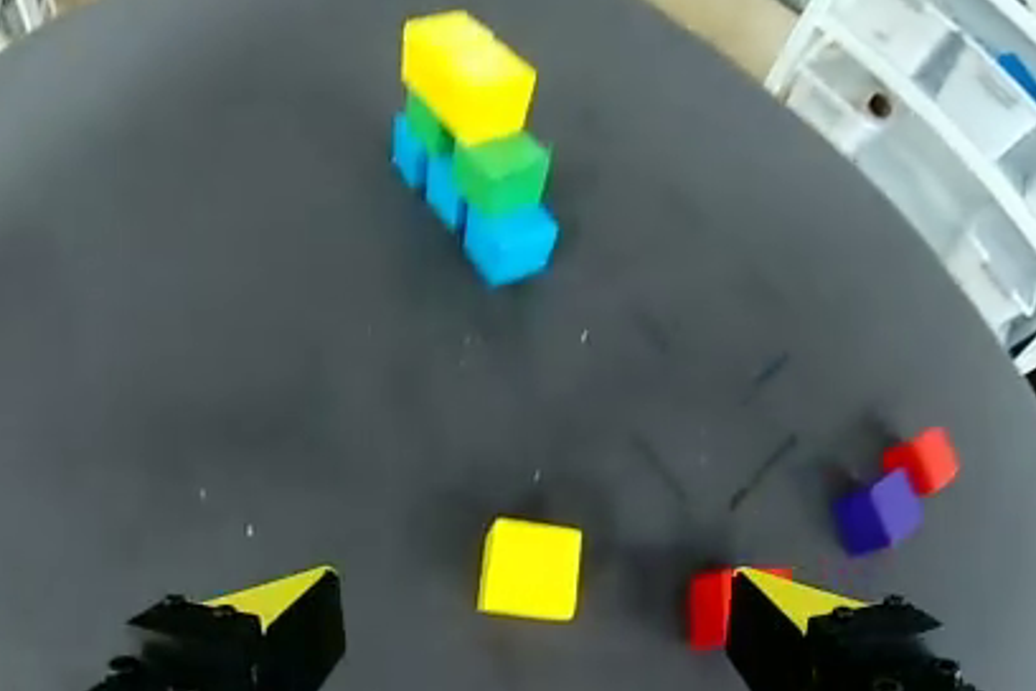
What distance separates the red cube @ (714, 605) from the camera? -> 7.1 inches
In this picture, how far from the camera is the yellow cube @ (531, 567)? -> 6.6 inches
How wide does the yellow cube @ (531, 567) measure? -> 1.3 inches
